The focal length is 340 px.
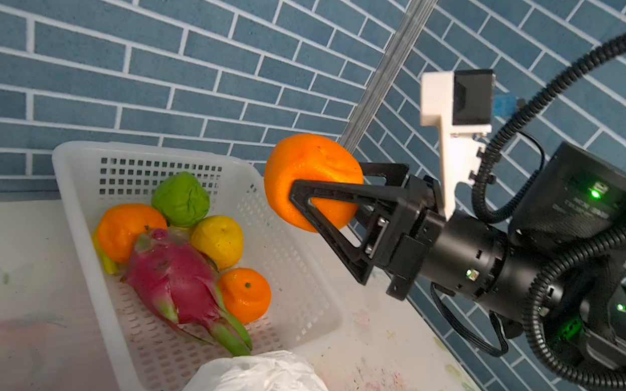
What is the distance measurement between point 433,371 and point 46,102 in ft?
2.276

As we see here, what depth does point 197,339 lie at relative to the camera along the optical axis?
43.2 centimetres

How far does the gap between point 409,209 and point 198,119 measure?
501 mm

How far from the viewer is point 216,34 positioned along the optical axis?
1.803 ft

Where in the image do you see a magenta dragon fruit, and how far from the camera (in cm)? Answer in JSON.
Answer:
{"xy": [172, 275], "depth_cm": 40.6}

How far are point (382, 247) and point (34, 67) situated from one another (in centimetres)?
46.5

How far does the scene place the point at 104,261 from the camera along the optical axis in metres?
0.464

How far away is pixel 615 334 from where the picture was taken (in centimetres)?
17.8

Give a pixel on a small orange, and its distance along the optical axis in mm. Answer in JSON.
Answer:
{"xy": [246, 293], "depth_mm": 472}

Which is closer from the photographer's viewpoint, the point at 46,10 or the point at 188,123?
the point at 46,10

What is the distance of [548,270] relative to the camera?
184 mm

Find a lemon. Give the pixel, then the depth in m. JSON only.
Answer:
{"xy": [218, 241], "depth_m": 0.503}

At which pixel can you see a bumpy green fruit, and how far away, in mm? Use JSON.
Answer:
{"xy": [180, 199], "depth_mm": 495}

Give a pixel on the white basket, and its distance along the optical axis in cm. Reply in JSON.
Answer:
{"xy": [145, 171], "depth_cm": 53.2}

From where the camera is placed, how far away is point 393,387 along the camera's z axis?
518 millimetres

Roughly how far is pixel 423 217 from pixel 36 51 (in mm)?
476

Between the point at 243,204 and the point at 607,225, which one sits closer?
the point at 607,225

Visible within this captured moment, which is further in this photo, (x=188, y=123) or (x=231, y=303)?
(x=188, y=123)

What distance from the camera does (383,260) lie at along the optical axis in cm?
21.6

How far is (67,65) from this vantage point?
0.478m

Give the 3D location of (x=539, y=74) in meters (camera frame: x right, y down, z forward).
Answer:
(0.407, -0.202, 0.574)

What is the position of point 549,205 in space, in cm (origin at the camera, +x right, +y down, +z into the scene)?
(14.3, 0.5, 18.5)
